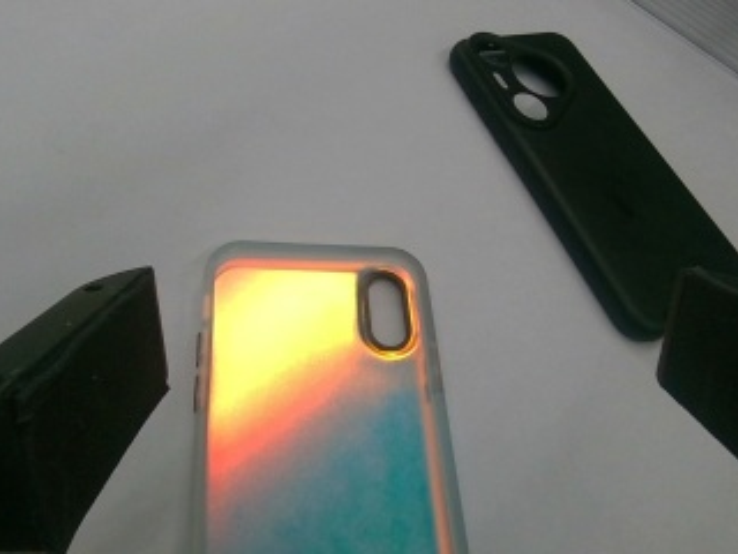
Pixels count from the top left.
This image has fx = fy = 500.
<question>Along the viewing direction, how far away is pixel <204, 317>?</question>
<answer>16.0 cm</answer>
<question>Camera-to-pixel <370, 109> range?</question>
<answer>22.3 cm</answer>
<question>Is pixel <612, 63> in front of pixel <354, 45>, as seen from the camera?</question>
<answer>no</answer>
